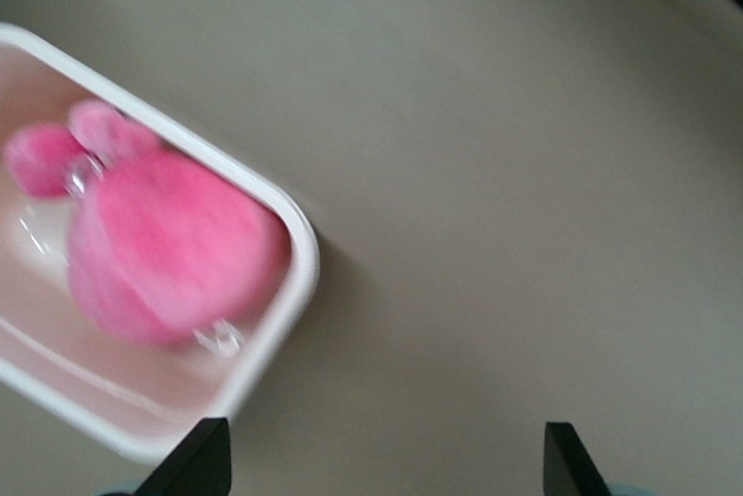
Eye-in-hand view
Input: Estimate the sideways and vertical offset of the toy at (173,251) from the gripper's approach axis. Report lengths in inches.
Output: You'd move 7.1 inches left and 0.9 inches up.
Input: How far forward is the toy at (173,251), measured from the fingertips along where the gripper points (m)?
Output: Looks like 0.248 meters.
